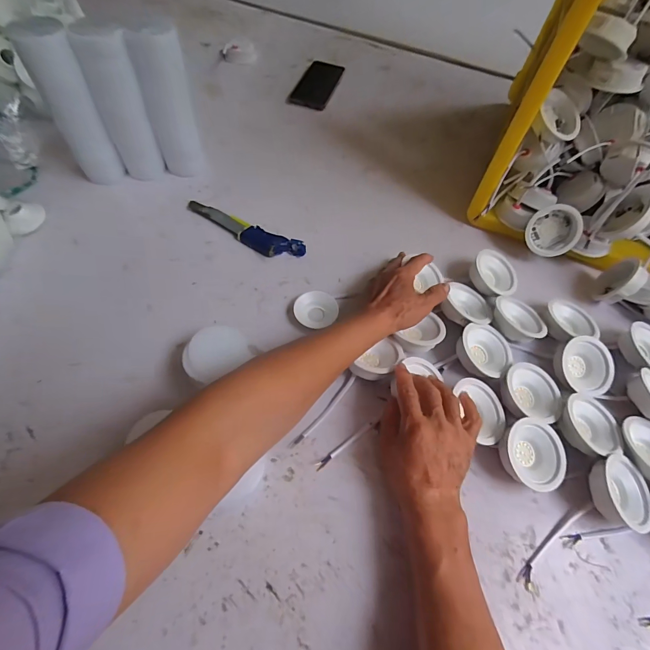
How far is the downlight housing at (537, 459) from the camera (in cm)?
38.4
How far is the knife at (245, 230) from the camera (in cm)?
53.4
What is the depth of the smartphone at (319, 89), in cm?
76.0
